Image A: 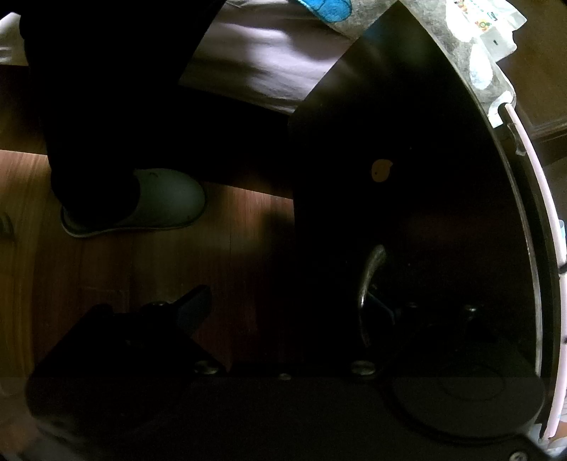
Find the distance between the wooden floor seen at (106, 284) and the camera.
32.4 cm
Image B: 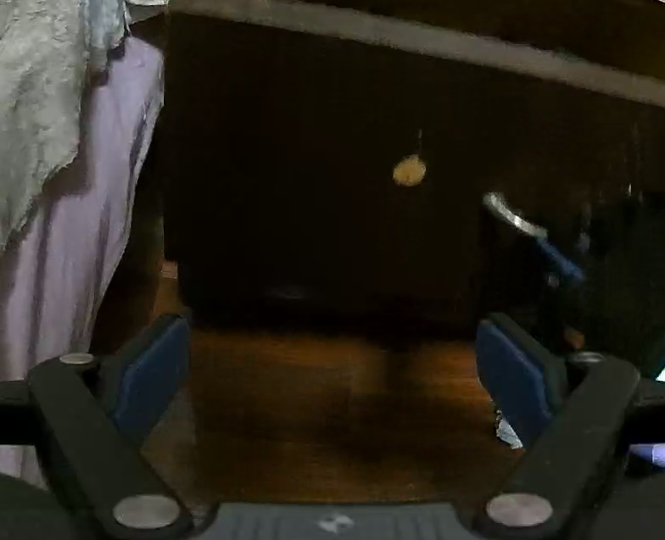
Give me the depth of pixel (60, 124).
30.5 cm
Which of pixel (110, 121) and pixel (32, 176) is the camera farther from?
Pixel (110, 121)
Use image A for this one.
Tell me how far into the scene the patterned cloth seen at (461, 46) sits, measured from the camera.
22.9 cm
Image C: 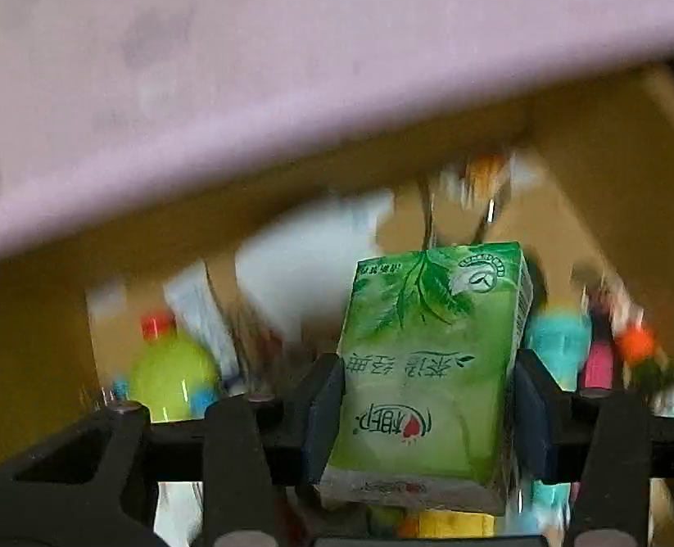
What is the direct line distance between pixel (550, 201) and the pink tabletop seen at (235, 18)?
26.1 cm
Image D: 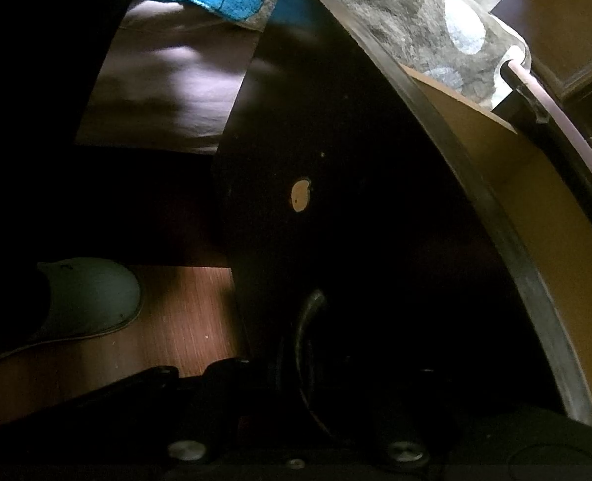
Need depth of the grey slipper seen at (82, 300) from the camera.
36.9 cm
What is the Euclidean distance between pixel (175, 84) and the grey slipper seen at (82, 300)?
26.3 cm
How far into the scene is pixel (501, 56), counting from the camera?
35.8 cm
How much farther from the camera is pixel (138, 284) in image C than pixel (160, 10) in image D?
18.9 cm
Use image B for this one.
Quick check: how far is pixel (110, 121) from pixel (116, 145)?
1.8 cm
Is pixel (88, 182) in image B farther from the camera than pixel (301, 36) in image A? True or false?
True
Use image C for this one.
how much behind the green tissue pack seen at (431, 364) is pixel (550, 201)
27.1 cm
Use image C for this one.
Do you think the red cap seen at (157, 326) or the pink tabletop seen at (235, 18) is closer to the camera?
The pink tabletop
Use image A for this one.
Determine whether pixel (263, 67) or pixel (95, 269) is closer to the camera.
Pixel (263, 67)
